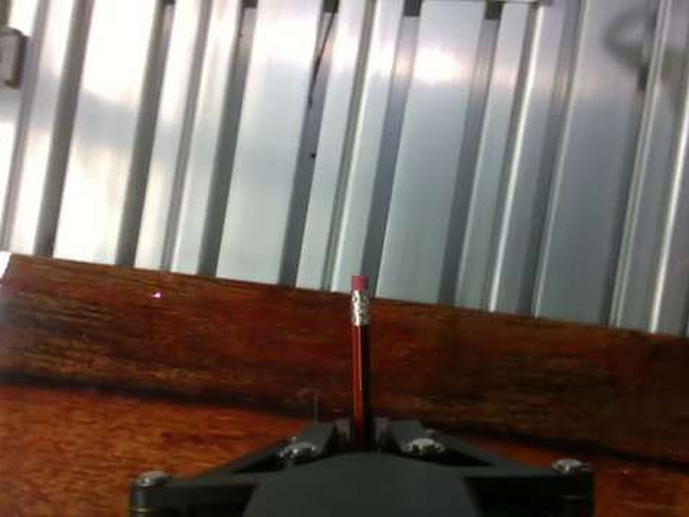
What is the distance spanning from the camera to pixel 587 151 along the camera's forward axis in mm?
315

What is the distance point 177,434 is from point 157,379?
2.8cm

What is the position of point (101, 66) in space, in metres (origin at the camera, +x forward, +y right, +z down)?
(0.323, -0.119, -0.094)

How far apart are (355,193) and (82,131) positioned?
136mm

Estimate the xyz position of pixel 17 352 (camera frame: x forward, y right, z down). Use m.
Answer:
(0.322, -0.157, 0.045)

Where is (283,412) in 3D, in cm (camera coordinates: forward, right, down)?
(31.8, -3.0, 7.5)

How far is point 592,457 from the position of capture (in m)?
0.31

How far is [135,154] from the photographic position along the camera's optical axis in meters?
0.32

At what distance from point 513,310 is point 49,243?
22.9 centimetres

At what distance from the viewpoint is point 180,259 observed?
0.32 meters

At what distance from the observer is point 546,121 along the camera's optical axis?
0.32 meters

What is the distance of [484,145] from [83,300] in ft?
0.69

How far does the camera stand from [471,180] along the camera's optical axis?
1.042ft

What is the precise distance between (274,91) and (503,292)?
0.15 meters

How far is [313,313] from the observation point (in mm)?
317

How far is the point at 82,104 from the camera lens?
0.32 m

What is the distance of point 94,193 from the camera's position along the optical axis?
32.3 centimetres

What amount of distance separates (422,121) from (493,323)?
105 mm
